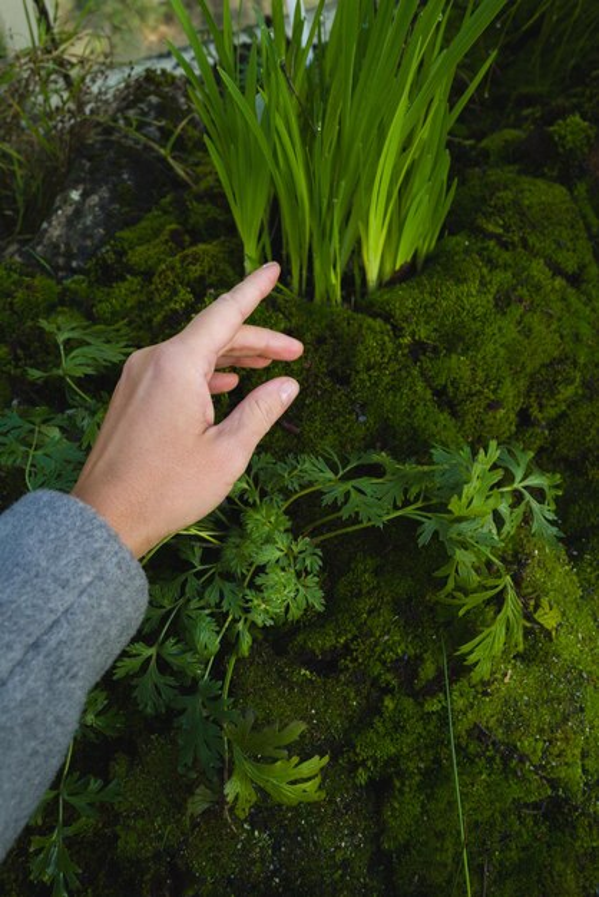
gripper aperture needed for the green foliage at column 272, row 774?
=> 6.4 cm
